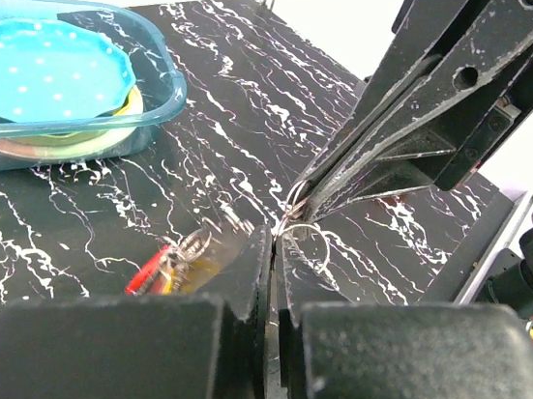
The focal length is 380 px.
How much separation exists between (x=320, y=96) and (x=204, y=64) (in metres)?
0.217

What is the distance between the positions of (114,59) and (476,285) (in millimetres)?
581

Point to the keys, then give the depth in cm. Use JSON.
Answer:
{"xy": [163, 268], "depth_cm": 39.2}

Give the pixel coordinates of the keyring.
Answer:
(306, 238)

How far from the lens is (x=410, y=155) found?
0.528ft

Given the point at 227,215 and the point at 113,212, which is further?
the point at 227,215

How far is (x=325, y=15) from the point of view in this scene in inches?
32.51

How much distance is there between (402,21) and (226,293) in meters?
0.139

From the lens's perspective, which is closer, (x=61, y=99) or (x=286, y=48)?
(x=61, y=99)

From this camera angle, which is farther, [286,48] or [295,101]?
[286,48]

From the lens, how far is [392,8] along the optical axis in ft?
2.350

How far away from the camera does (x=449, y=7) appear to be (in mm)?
137

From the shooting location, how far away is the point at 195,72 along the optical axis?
2.070ft

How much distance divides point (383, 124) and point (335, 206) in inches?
1.53

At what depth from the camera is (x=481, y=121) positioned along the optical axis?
0.516 feet

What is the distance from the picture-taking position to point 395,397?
1.39 inches

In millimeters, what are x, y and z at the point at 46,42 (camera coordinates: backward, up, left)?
(-495, 206, 287)

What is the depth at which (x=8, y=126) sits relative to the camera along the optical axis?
34.9 centimetres

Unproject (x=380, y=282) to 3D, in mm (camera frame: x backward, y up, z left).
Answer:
(-468, -104, -143)
